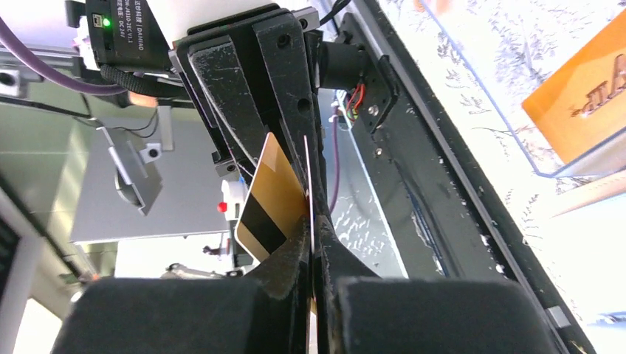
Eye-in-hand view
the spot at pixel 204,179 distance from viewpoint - 225.6 cm
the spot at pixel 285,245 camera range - 10.3 cm
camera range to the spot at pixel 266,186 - 13.6 cm
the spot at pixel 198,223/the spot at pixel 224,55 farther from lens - the spot at pixel 198,223
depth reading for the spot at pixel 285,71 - 15.8 cm
